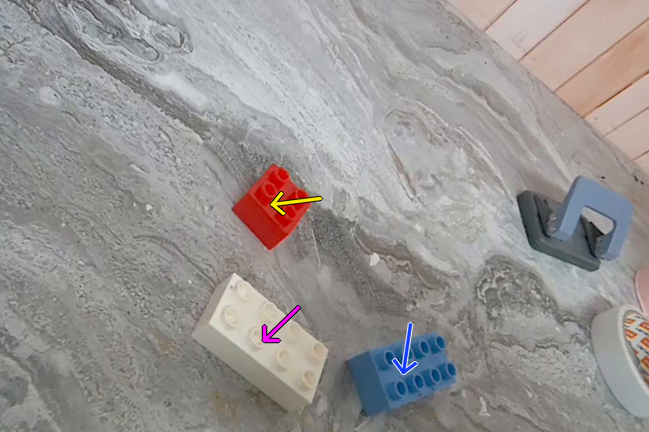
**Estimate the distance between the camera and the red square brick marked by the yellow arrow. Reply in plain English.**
Roughly 301 mm from the viewpoint.

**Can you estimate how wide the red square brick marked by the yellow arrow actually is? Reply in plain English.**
I'd put it at 37 mm.

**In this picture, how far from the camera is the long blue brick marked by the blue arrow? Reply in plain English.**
It's about 306 mm away.

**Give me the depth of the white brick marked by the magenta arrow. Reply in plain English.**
The depth is 260 mm.

